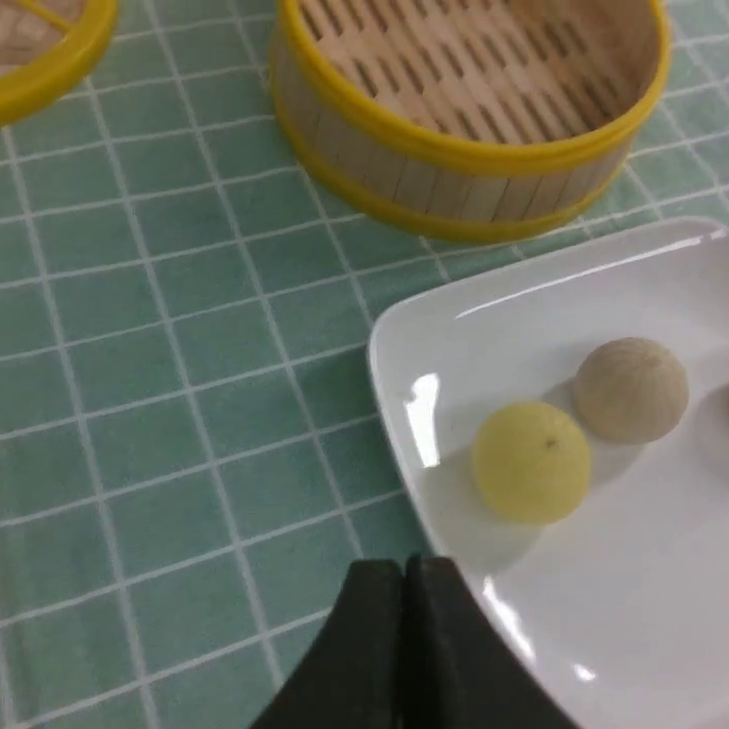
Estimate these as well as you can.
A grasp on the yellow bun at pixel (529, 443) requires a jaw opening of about 0.050 m.
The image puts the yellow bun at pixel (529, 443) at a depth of 0.390 m.
